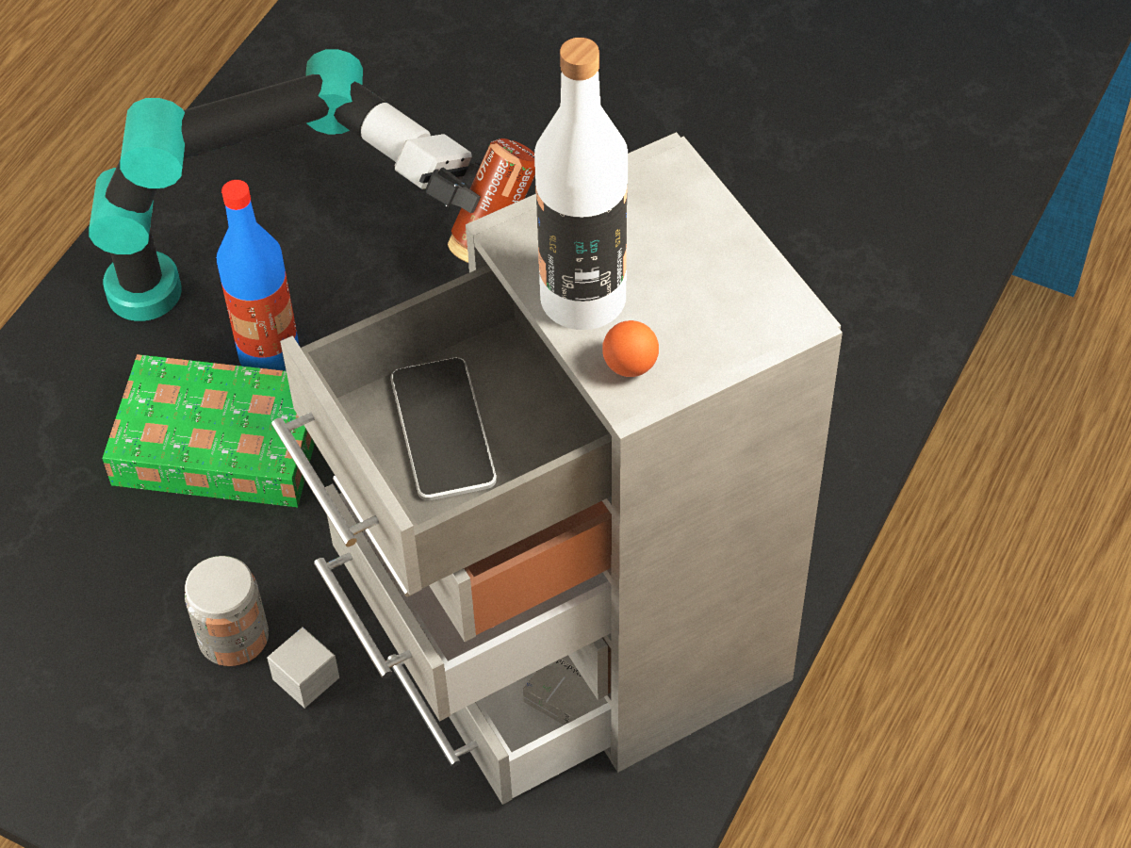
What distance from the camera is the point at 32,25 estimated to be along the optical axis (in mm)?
3947

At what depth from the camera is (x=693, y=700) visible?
7.534 feet

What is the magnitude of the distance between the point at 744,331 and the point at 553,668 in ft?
1.976

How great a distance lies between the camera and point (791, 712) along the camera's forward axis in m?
3.101

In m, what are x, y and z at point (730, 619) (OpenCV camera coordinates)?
(0.168, 0.199, 2.198)

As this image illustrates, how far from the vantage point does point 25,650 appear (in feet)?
7.980

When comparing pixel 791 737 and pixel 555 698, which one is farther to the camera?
pixel 791 737

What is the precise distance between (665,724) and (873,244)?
2.527ft

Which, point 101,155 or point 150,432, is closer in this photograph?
point 150,432

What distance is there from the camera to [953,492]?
130.64 inches

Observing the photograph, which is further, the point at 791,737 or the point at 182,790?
the point at 791,737

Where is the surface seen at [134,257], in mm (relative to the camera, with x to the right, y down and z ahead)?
(-526, -203, 2634)

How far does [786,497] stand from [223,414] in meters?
0.788

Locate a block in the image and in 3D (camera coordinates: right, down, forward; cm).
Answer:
[303,667], at (-28.5, 26.6, 235.4)

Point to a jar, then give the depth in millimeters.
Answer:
(226, 611), 2324 millimeters

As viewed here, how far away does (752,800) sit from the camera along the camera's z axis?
9.914 feet

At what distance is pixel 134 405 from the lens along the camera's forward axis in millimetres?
2558

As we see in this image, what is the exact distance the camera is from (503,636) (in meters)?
2.037

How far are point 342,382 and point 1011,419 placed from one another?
167.5 cm
